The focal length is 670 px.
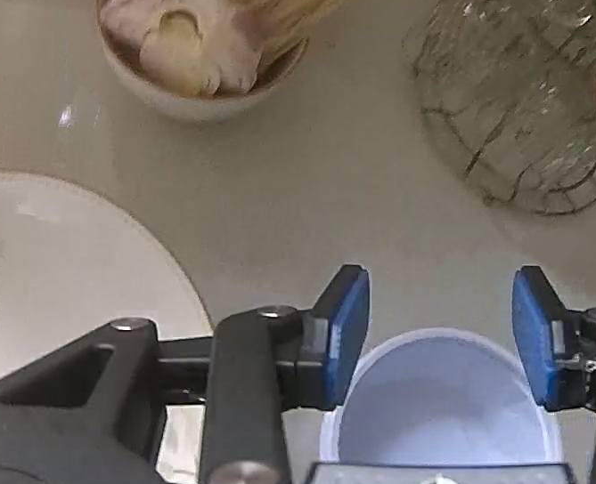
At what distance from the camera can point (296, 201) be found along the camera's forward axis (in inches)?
15.25

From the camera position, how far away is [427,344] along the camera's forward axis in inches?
12.58

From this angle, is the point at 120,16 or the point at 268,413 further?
the point at 120,16

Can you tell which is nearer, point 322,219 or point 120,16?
point 120,16

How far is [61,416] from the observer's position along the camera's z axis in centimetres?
7.7

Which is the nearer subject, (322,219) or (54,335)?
(54,335)

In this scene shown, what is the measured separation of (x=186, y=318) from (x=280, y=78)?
0.131 meters

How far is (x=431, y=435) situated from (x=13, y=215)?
23.9 cm

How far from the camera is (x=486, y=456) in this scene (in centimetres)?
35.1

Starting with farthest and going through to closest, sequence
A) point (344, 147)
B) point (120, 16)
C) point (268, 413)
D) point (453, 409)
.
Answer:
point (344, 147)
point (453, 409)
point (120, 16)
point (268, 413)

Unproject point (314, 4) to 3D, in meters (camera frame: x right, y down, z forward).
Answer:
(0.006, -0.124, 0.336)

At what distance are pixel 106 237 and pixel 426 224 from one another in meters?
0.196

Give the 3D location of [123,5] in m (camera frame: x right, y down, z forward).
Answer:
(-0.086, -0.107, 0.297)

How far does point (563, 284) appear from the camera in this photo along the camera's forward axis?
1.345 ft

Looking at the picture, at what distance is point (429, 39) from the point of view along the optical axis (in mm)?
457

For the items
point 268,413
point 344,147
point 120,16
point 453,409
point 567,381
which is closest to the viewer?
point 268,413

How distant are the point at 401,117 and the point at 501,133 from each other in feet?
0.217

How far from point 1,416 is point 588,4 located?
35.3 centimetres

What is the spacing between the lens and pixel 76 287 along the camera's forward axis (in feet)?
1.001

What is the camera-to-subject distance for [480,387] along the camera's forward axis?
340 mm

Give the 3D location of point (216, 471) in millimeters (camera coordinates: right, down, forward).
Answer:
(-10, 25, 69)

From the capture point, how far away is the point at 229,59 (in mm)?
305

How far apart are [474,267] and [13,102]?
0.959 feet
